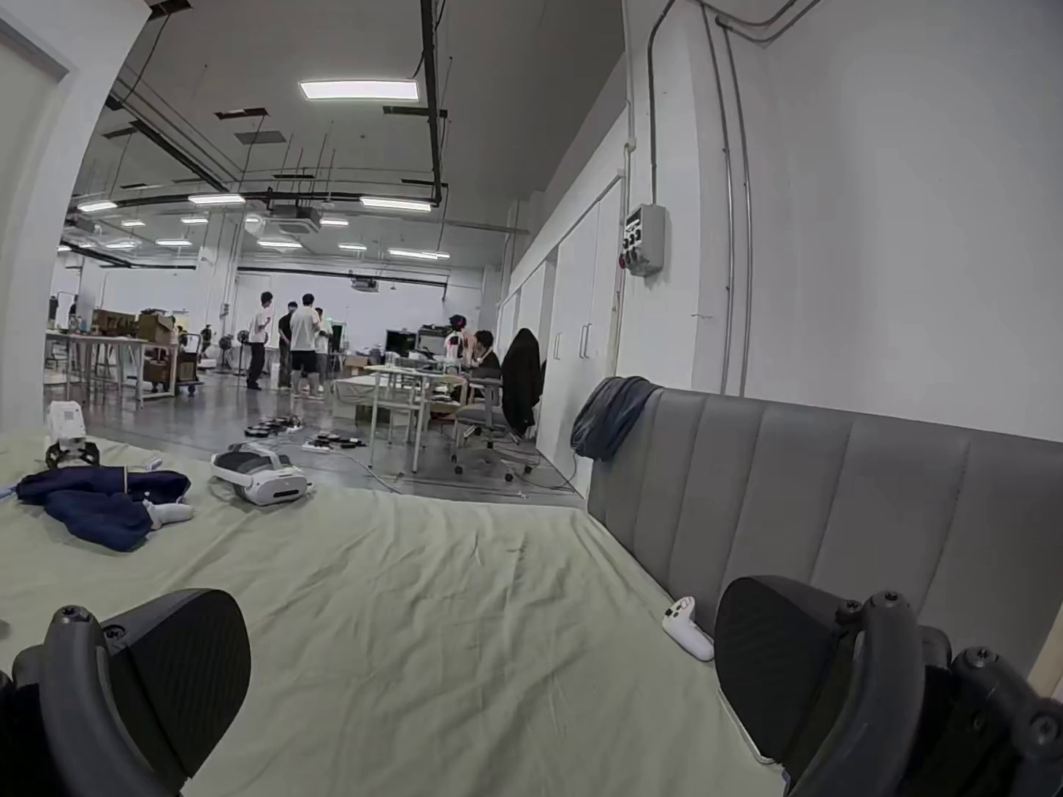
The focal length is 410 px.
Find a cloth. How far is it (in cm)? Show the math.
Location: (609, 411)
Edge pixels: (582, 456), (634, 376)
Apparent size = sqrt((634 - 582)^2 + (456 - 376)^2) = 95 px
Real size ≈ 23.8 cm
Distance = focal length * real size / apparent size = 410 * 23.8 / 95 = 102.7 cm
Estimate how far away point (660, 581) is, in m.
0.698
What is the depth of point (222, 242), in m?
5.942
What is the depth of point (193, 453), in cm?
260.7
